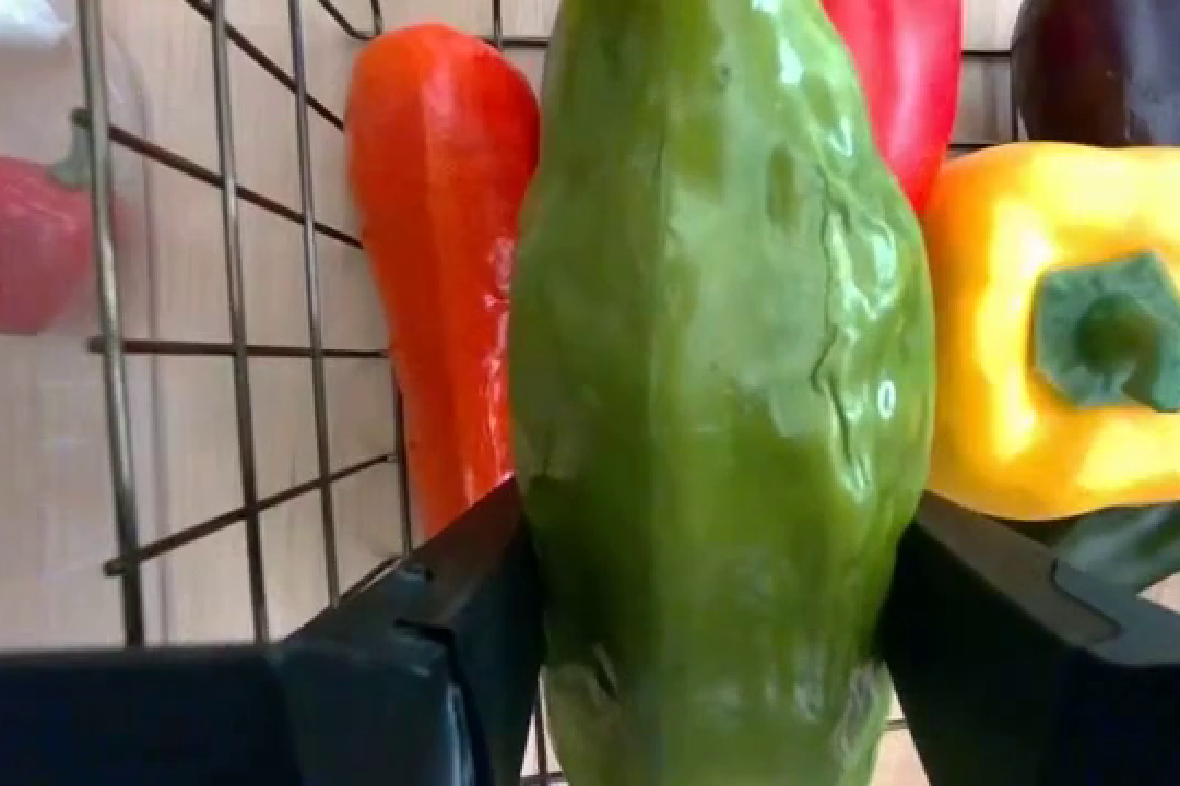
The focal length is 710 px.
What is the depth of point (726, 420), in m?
0.07
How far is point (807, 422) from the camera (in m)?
0.07
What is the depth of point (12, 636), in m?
0.16
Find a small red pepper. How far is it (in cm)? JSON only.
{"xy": [12, 199], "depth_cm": 13.5}
